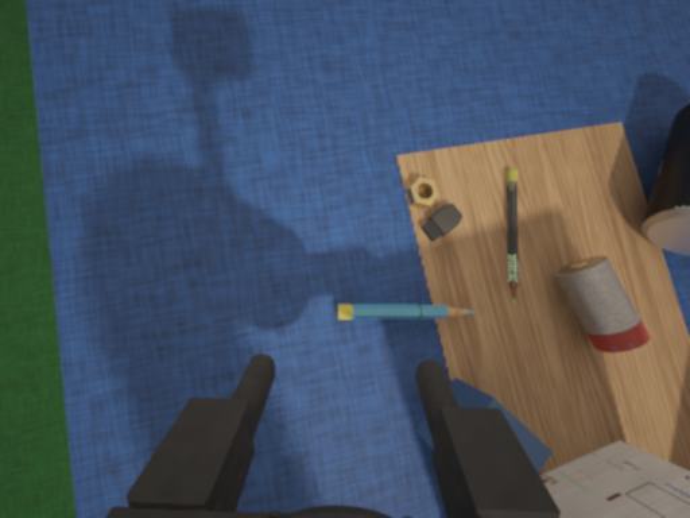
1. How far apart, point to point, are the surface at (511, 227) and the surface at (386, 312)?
About 4.6 inches
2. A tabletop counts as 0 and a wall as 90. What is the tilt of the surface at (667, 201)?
About 85 degrees
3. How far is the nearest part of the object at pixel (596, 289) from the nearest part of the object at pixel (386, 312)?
About 2.7 inches
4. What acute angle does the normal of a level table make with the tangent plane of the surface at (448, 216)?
About 88 degrees
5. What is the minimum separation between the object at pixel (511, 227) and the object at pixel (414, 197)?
About 2.3 inches
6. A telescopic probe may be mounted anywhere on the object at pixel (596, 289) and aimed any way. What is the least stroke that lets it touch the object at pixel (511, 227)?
About 1.1 inches
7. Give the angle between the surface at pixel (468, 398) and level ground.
About 90 degrees
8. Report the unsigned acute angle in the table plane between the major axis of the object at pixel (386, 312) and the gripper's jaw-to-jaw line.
About 1 degree
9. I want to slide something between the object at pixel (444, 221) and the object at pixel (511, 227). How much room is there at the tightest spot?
About 1.5 inches
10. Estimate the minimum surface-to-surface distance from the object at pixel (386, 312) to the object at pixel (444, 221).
About 1.8 inches
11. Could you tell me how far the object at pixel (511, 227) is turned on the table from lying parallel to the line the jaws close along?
About 88 degrees
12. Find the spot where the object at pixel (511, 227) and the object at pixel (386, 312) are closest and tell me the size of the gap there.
About 1.3 inches
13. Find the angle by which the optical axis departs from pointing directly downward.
About 11 degrees
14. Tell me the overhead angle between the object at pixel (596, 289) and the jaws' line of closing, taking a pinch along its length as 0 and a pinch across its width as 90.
About 61 degrees
